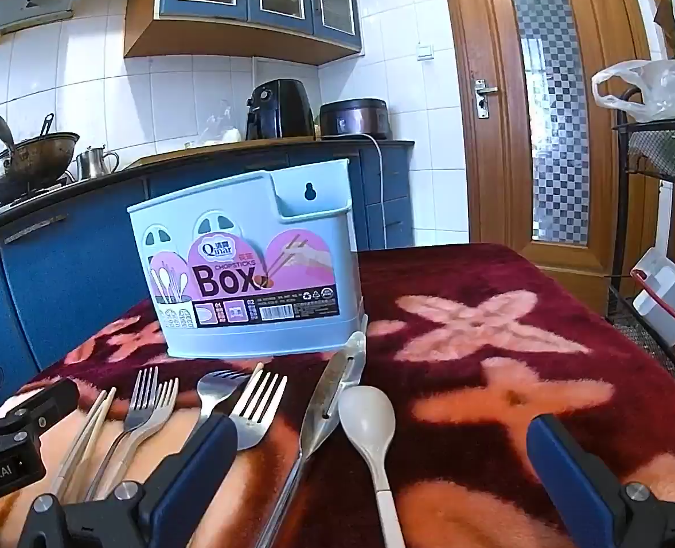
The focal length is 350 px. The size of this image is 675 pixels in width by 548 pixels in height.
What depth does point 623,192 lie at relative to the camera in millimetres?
335

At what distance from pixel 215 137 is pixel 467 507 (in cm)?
127.2

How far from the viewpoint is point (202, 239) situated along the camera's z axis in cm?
25.3

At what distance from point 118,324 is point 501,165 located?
4.764 feet

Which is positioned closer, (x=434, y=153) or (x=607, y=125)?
(x=607, y=125)

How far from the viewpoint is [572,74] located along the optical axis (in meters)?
1.023

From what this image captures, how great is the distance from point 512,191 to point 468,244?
1041 mm

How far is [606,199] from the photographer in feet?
3.614

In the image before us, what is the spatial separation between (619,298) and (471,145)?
4.106 feet

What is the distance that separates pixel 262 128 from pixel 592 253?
4.680ft

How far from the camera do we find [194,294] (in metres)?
0.270

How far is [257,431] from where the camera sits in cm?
16.9

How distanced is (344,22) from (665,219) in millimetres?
1689

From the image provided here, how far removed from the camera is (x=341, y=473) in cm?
13.6

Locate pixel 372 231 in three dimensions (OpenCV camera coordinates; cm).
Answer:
(14.1, -17.4, 143.9)

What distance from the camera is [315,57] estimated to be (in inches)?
62.63

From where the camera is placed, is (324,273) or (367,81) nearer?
(324,273)

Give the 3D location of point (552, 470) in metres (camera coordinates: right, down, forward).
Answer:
(0.060, 0.054, 0.074)

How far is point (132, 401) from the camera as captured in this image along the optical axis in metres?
0.208

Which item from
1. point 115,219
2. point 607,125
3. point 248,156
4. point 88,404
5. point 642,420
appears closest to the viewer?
point 642,420

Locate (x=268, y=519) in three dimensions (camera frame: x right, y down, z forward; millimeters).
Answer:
(-32, 98, 116)

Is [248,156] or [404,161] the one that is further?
[404,161]

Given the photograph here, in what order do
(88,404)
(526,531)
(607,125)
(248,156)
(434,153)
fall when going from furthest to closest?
(434,153) > (607,125) > (248,156) > (88,404) > (526,531)
